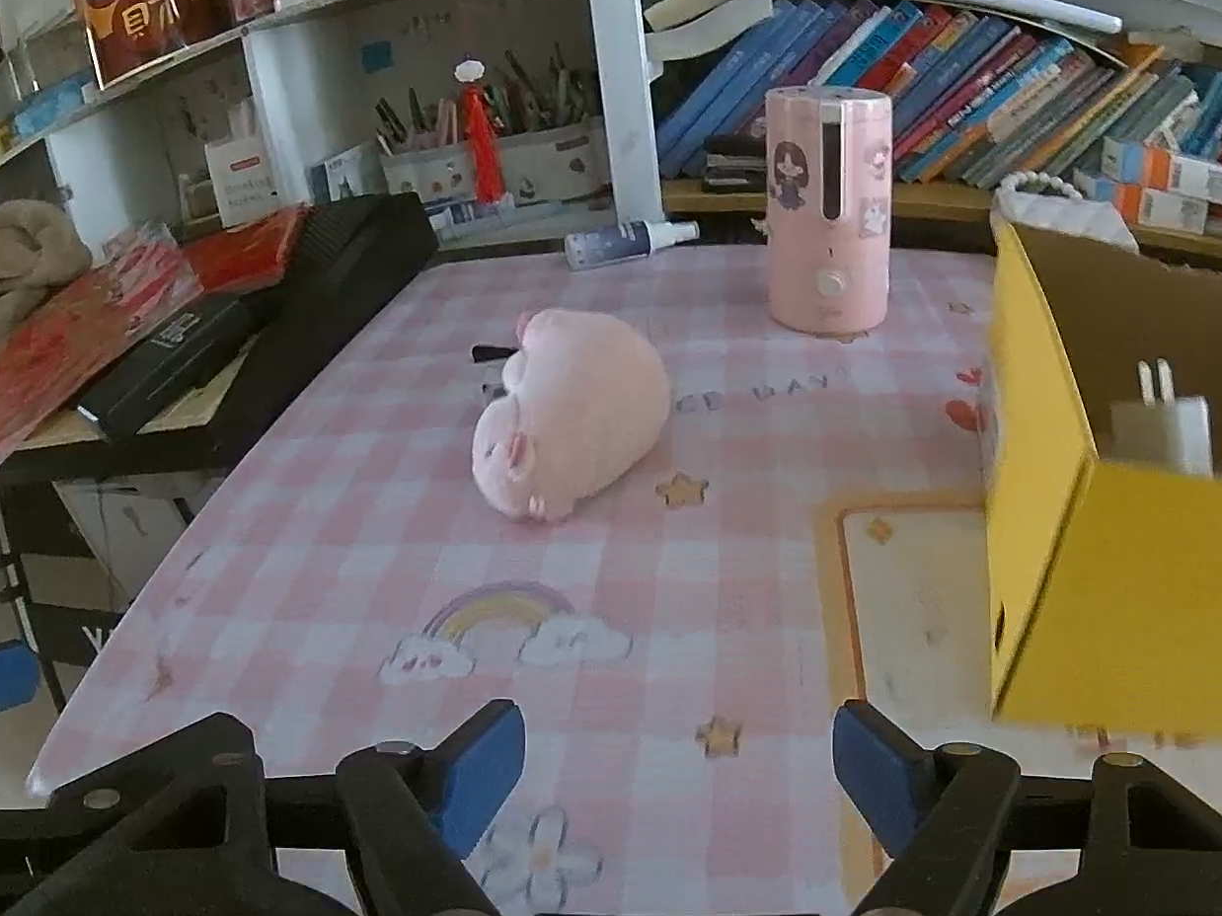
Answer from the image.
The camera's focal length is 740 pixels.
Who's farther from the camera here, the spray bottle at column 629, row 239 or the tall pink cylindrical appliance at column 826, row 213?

The spray bottle is the more distant one.

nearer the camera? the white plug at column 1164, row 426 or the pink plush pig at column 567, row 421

The closer one is the white plug.

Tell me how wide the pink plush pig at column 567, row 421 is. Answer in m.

0.074 m or so.

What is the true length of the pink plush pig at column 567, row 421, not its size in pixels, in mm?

Approximately 104 mm.

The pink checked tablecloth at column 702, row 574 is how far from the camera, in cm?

Around 32.1 cm.

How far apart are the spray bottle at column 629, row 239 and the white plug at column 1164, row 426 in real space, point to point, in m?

Estimated: 0.485 m.

